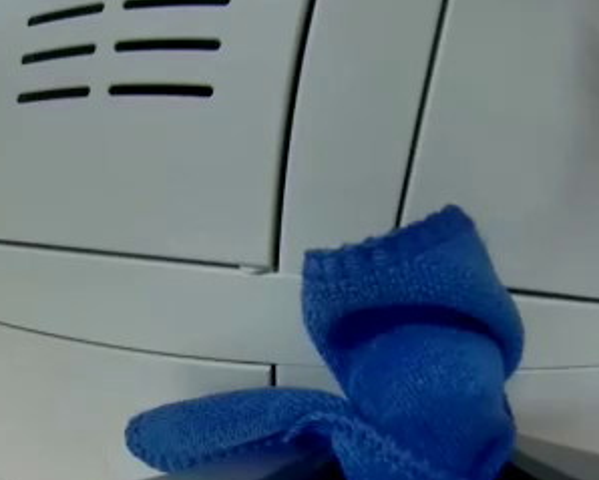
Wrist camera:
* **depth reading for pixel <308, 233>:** 83 mm
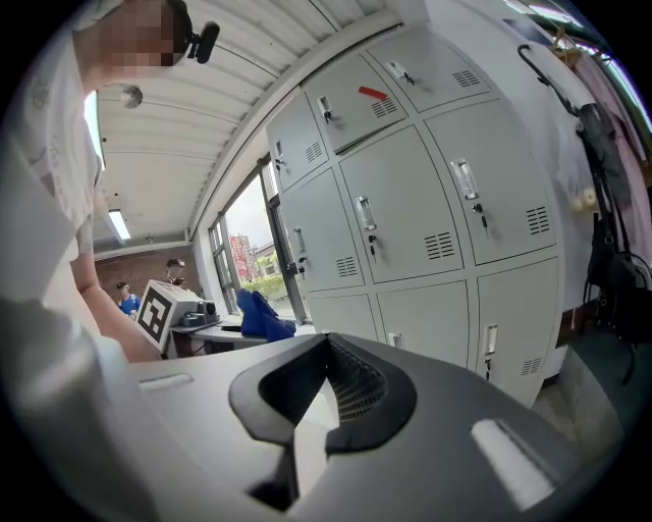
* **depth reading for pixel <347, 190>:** 474 mm
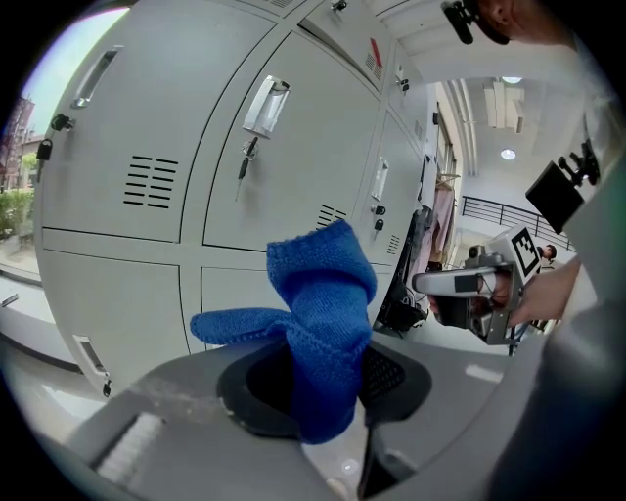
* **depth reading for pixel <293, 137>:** 196 mm
